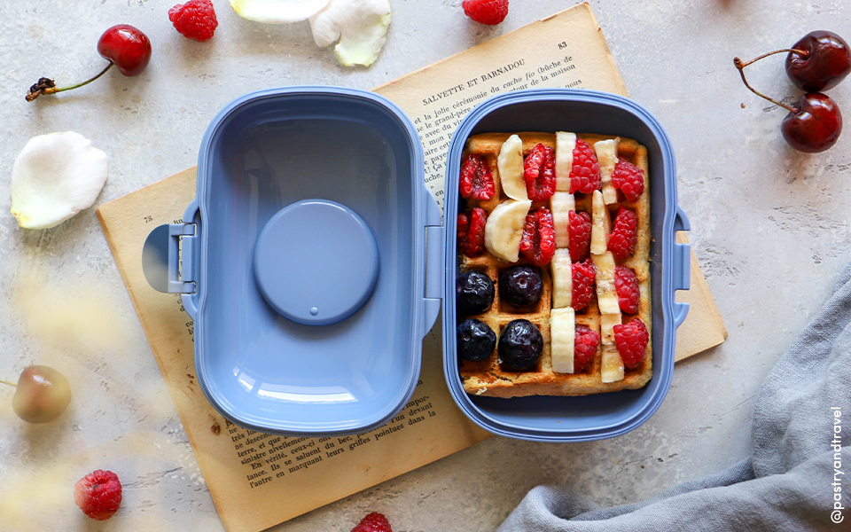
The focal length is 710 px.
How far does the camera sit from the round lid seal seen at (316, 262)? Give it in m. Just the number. 0.348
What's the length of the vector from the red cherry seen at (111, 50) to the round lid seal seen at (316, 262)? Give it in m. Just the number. 0.147
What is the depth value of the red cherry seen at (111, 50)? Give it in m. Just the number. 0.352
